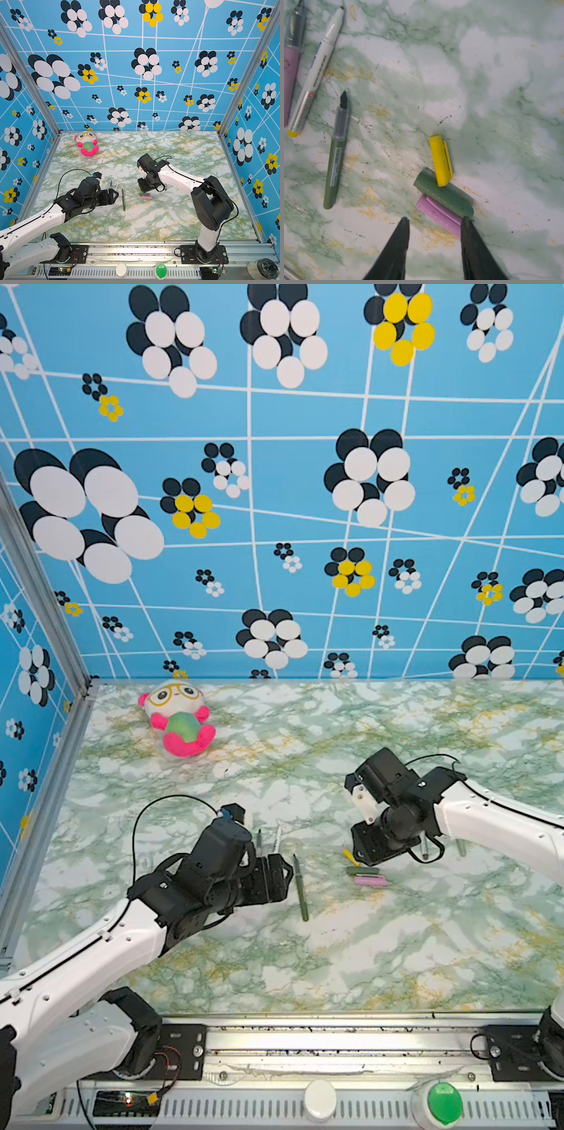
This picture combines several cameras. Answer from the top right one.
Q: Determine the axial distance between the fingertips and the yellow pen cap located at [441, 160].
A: around 4.7 cm
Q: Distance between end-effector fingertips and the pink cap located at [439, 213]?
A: around 4.9 cm
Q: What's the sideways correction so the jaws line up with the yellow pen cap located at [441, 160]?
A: right: 0.8 cm
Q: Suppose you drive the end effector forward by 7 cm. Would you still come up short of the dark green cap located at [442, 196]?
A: no
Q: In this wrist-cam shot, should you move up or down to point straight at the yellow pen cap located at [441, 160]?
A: up
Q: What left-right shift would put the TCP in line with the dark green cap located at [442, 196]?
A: right: 0.9 cm
